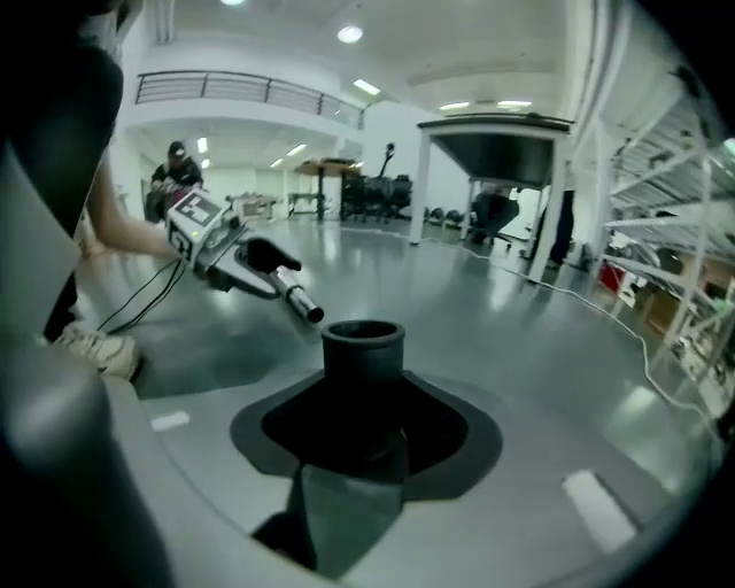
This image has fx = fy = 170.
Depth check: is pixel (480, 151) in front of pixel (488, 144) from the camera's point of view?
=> no
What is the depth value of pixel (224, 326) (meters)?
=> 0.260
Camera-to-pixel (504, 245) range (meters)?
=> 1.993
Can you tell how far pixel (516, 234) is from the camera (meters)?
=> 4.208
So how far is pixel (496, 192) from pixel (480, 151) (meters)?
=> 0.926
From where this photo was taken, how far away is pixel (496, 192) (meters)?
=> 1.465
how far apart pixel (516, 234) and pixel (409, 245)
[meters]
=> 5.433
